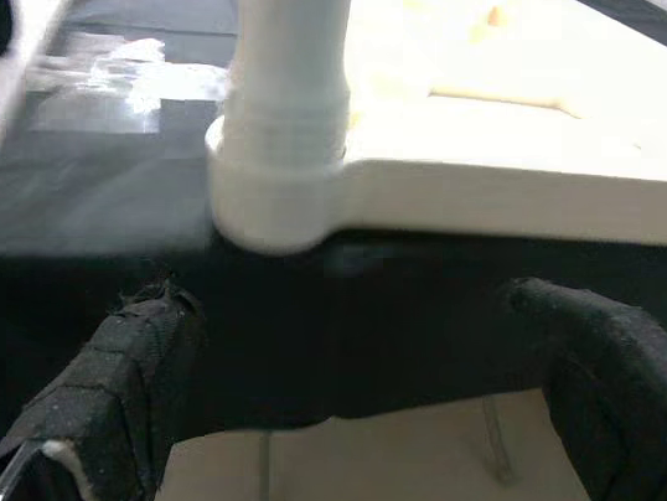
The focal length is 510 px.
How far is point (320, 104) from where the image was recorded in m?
0.186

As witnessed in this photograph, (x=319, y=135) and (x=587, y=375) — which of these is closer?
(x=587, y=375)

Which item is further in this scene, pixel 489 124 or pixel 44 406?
pixel 489 124

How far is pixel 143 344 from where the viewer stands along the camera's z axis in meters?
0.076

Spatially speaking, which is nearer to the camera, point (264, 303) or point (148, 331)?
point (148, 331)

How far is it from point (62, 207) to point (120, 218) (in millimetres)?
24

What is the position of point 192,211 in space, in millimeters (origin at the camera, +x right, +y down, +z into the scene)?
(-62, -17, 220)

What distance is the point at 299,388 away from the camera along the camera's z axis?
24.5 cm

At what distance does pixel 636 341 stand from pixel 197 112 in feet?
0.889

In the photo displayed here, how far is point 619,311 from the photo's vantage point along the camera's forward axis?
0.078 meters

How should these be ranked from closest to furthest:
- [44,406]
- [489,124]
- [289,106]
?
[44,406] → [289,106] → [489,124]

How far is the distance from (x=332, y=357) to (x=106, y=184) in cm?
13.1

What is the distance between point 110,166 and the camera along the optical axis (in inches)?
9.29

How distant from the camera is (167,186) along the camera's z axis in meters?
0.232

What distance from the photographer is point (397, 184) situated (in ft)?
0.683

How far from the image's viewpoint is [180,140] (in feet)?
0.872

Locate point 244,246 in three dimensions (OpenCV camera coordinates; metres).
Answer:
(-0.037, -0.002, 0.207)

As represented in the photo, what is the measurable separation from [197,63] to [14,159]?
0.159m

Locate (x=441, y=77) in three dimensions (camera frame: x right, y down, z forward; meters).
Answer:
(0.080, -0.129, 0.376)

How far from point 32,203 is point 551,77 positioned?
1.209 ft

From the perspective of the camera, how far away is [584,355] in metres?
0.080

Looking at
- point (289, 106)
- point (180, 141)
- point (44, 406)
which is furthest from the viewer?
point (180, 141)

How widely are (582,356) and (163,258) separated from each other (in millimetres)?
158
